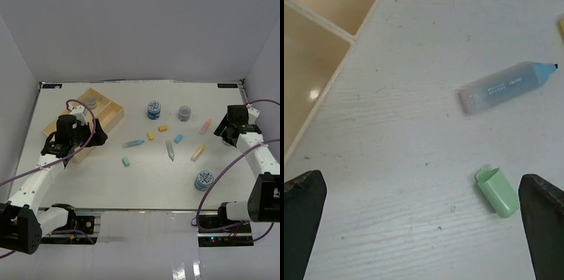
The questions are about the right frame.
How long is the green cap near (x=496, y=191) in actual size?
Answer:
48 mm
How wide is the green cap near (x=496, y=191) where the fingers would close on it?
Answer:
25 mm
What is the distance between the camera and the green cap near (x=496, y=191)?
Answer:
304 mm
